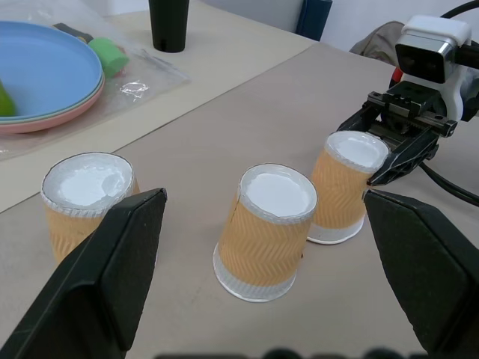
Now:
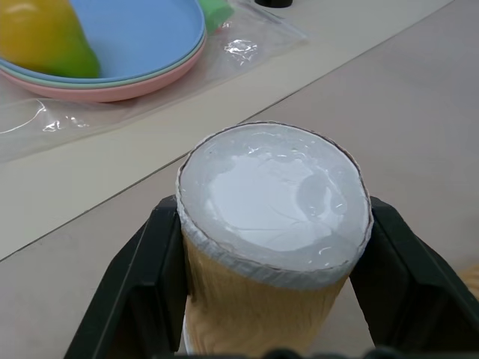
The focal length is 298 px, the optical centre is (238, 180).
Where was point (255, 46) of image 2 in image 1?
[145, 87]
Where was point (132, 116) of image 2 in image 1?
[44, 143]
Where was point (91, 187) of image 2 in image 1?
[11, 193]
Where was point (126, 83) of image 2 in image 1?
[37, 119]
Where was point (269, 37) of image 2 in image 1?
[159, 79]
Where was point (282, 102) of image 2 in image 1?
[161, 128]
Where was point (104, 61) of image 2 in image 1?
[18, 102]
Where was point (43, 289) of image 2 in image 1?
out of view
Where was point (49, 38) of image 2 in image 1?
out of view
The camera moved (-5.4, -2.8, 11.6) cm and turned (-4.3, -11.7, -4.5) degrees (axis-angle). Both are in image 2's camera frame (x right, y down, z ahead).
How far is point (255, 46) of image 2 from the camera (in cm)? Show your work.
In image 1: (145, 87)
Lens distortion: small
Without the rotation = (145, 87) rotated by (4.3, 11.7, 4.5) degrees = (215, 61)
Parallax in x = 215 − 255 = -40 px
Pixels from centre = 215 − 238 = -23 px
Depth = (focal length × move right − pixels from centre × move ahead) ÷ parallax = (298 × (-5.4) − (-23) × 11.6) ÷ (-40) = (-1609.2 − (-266.8)) ÷ (-40) = -1342.4 ÷ (-40) = 33.6 cm
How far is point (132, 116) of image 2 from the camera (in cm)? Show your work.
In image 1: (44, 143)
Lens distortion: small
Without the rotation = (44, 143) rotated by (4.3, 11.7, 4.5) degrees = (123, 113)
Parallax in x = 123 − 132 = -9 px, too small to triangulate
Depth by eye ≈ 24.6 cm
